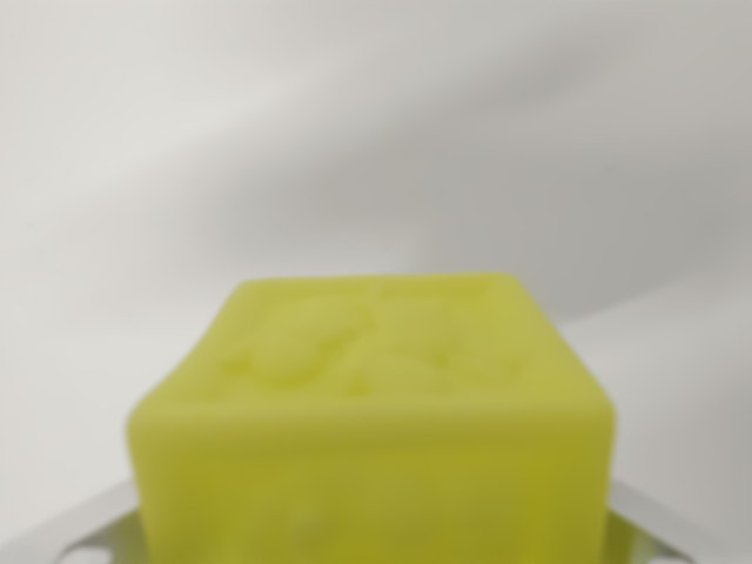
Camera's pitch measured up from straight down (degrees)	15
